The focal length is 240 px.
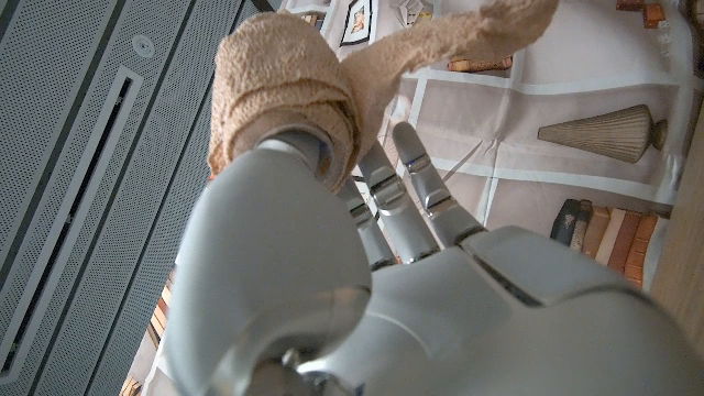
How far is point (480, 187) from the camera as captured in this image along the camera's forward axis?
0.42m

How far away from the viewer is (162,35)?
3.472 feet

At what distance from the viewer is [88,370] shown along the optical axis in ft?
3.74

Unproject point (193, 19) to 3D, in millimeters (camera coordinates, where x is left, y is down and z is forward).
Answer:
(704, -782, 1130)

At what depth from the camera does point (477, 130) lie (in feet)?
1.43

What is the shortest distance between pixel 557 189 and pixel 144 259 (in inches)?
62.15

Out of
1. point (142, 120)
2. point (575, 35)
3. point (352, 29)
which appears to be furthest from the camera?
point (142, 120)

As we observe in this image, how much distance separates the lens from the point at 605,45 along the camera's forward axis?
1.267 ft

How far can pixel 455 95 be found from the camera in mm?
452

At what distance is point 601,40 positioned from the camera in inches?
15.34

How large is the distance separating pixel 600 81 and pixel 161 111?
145.1 cm

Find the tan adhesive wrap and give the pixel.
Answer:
[288,94]

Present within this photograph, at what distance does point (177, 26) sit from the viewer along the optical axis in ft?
3.58

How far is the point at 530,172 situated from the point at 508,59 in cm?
20.2

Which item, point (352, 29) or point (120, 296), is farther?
point (120, 296)

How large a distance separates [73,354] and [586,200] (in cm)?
182.8

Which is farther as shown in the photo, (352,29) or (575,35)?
(352,29)

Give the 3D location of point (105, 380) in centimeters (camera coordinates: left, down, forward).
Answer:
(116.9, 78.7, 119.2)
